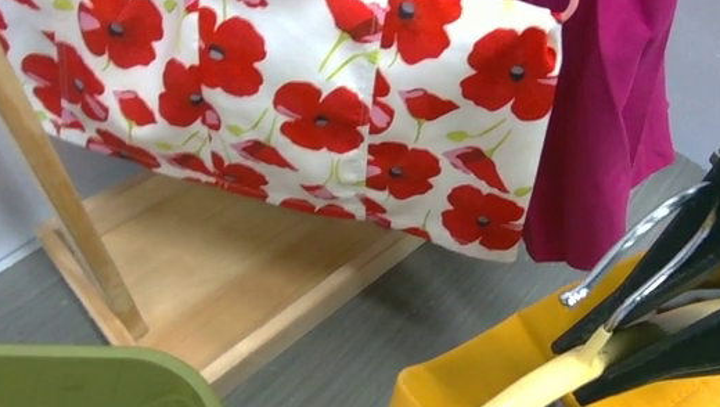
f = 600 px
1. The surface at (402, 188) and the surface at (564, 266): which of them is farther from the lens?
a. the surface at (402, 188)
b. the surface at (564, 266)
b.
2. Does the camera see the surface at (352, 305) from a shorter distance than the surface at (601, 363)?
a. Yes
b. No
b.
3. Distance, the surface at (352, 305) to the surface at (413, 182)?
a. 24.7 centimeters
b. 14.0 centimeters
a.
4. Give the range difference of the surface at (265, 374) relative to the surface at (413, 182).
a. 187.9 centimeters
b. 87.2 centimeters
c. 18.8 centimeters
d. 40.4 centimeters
c.
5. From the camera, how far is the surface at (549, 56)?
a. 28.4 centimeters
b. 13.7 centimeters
a.
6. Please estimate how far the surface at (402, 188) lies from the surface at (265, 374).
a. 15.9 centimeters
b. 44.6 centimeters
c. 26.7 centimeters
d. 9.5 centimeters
c.
